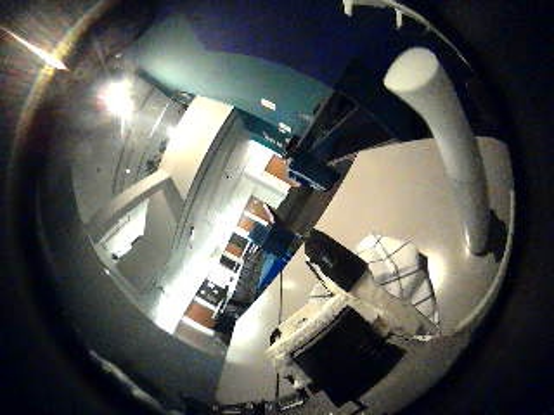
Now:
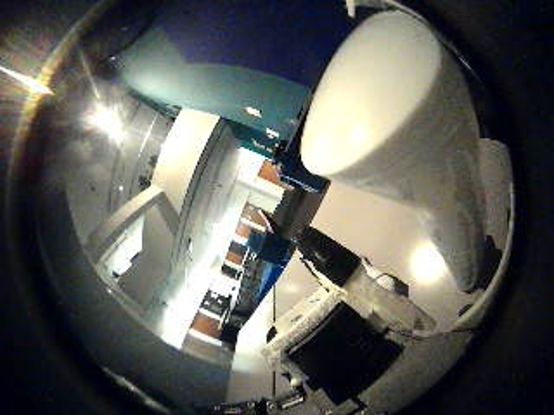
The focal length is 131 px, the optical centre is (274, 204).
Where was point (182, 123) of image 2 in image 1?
[195, 111]
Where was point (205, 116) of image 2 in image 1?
[218, 106]
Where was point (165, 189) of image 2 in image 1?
[172, 175]
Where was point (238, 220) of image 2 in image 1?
[241, 213]
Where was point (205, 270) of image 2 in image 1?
[204, 259]
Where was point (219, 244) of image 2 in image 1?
[220, 235]
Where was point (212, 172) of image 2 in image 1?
[220, 162]
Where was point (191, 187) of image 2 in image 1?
[198, 175]
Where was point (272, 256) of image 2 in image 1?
[274, 250]
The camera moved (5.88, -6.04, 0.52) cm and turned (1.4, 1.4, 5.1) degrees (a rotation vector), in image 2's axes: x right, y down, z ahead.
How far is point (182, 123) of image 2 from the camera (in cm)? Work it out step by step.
Match in image 1: (195, 111)
Lens distortion: too large to triangulate
Depth ≈ 292.4 cm
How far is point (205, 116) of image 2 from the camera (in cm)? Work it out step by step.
Match in image 1: (218, 106)
Lens distortion: too large to triangulate
Depth ≈ 294.8 cm
